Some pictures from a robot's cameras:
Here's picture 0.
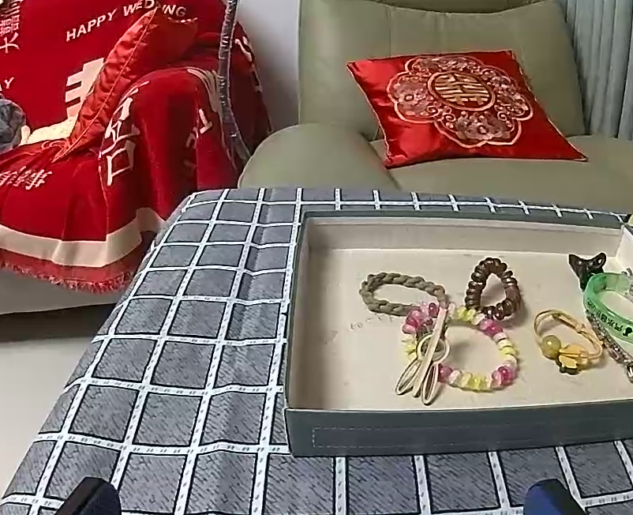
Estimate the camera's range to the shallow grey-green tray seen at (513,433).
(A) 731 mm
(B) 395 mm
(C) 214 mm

(C)

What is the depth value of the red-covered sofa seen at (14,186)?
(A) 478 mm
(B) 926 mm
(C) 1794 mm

(B)

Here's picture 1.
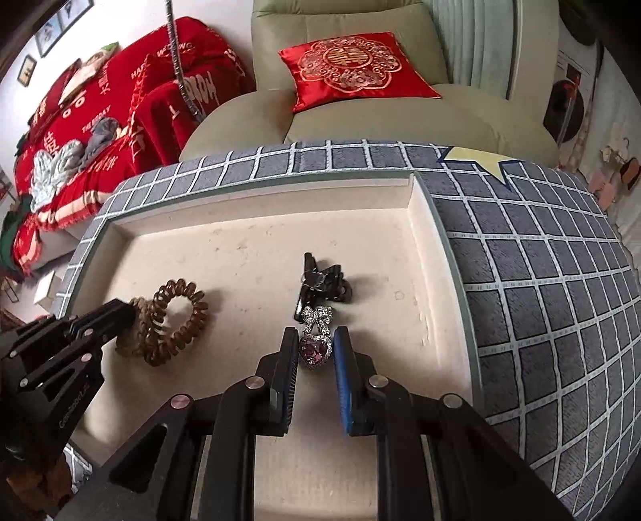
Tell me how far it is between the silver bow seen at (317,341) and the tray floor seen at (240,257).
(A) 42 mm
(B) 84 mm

(B)

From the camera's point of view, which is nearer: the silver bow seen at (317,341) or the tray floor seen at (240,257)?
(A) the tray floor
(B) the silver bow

(B)

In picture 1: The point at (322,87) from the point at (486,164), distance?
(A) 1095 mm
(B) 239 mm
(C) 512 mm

(C)

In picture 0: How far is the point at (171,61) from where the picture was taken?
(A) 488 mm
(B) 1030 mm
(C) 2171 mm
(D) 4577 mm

(B)

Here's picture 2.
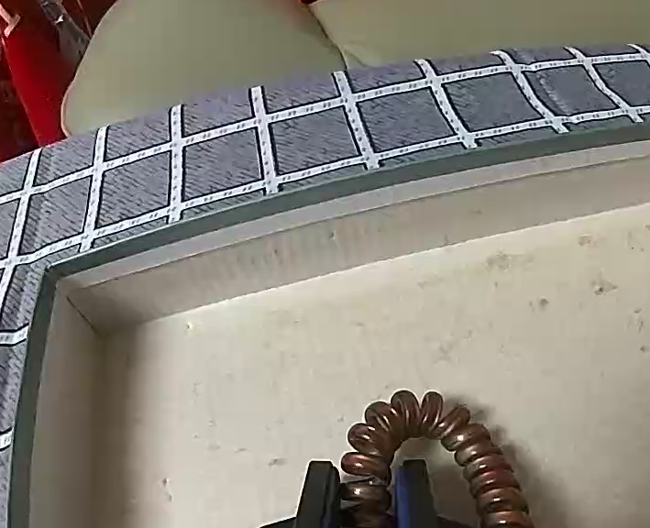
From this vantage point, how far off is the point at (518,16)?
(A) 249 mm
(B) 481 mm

(B)

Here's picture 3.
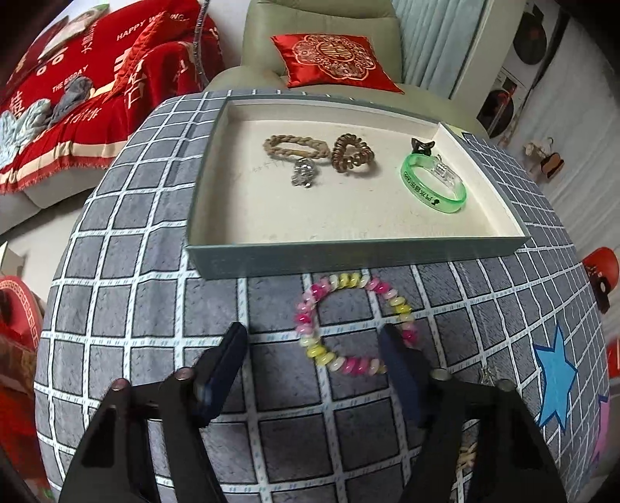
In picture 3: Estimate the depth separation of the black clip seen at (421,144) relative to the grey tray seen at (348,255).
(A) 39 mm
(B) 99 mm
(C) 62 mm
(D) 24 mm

(B)

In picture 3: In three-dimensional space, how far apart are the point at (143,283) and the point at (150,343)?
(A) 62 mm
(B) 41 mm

(B)

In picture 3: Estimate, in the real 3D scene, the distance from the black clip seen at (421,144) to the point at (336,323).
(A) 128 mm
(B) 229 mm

(B)

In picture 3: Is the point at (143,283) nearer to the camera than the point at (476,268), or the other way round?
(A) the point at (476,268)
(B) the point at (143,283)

(B)

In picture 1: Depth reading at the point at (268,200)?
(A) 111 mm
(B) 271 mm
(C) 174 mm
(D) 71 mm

(C)

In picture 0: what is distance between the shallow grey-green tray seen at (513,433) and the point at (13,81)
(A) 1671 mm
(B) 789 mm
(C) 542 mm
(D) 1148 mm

(A)

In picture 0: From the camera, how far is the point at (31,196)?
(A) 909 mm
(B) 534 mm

(A)

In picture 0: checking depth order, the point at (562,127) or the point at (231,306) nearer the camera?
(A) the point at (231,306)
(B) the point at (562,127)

(A)

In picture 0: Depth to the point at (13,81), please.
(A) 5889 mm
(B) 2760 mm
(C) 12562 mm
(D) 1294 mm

(D)

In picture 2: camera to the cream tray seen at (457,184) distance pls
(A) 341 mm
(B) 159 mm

(B)

